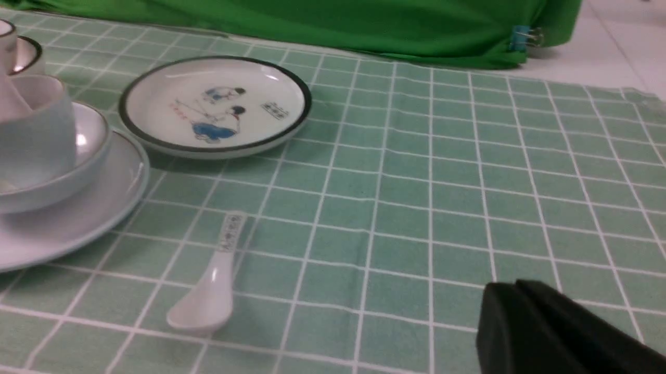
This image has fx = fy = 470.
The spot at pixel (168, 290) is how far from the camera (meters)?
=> Looks like 0.324 m.
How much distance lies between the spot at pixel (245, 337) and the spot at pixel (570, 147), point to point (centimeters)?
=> ~38.2 cm
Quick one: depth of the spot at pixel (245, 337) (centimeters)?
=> Maybe 30.1 cm.
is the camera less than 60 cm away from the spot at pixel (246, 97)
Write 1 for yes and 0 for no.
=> 1
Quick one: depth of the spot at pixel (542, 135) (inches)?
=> The spot at pixel (542, 135) sits about 20.0 in away.
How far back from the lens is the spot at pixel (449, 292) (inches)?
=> Roughly 13.4 in.
